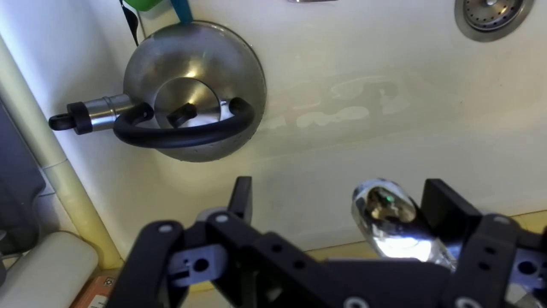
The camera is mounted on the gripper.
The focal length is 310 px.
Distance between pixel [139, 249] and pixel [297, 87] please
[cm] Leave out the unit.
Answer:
42.2
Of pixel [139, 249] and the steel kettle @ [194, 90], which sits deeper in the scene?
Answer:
steel kettle @ [194, 90]
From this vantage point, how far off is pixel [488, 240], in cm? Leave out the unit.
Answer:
9.6
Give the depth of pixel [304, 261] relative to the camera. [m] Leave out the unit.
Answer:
0.086
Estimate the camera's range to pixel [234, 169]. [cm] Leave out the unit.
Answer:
54.5
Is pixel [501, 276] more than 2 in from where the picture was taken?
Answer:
Yes.
